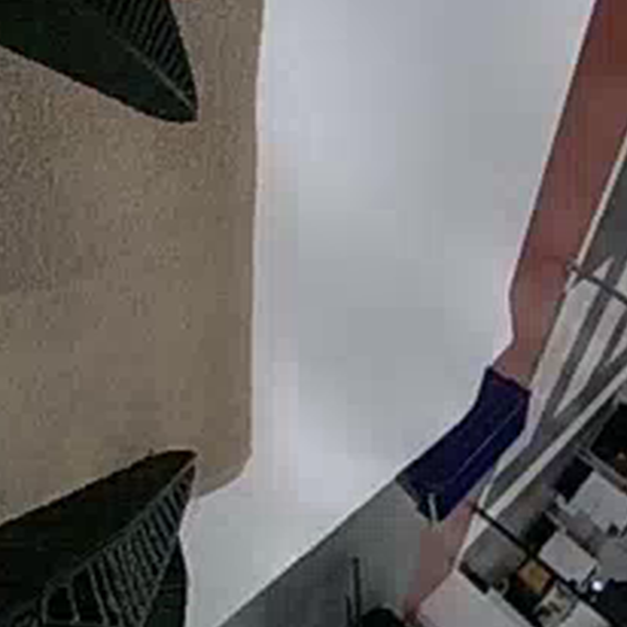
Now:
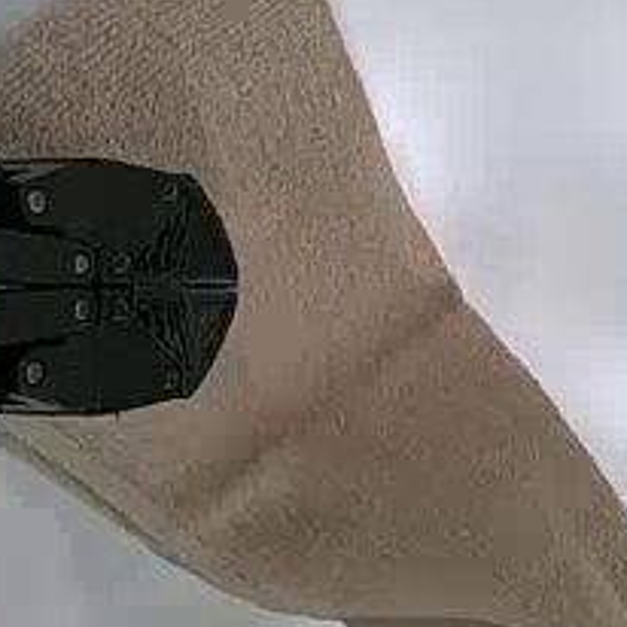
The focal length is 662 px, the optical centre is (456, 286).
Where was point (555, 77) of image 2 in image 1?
[391, 42]
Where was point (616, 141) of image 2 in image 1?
[455, 97]
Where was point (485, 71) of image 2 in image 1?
[318, 37]
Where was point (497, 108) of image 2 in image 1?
[331, 69]
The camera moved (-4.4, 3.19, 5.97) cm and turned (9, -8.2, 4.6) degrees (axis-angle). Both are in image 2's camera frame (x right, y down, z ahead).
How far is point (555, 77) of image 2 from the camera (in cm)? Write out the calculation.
Same point in image 1: (391, 42)
Lens distortion: small
With the camera's turn undone = (391, 42) rotated by (-9, 8.2, -4.6) degrees = (472, 157)
Parallax in x = 472 - 555 = -83 px
Pixels from centre = 472 - 456 = 16 px
Depth = (focal length * move right - pixels from centre * move ahead) / parallax = (662 * (-4.4) - 16 * 5.97) / (-83) = (-2912.8 - 95.52) / (-83) = -3008.32 / (-83) = 36.2 cm
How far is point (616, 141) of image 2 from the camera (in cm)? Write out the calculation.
Same point in image 1: (455, 97)
Lens distortion: small
With the camera's turn undone = (455, 97) rotated by (-9, 8.2, -4.6) degrees = (538, 201)
Parallax in x = 538 - 616 = -78 px
Pixels from centre = 538 - 456 = 82 px
Depth = (focal length * move right - pixels from centre * move ahead) / parallax = (662 * (-4.4) - 82 * 5.97) / (-78) = (-2912.8 - 489.54) / (-78) = -3402.34 / (-78) = 43.6 cm
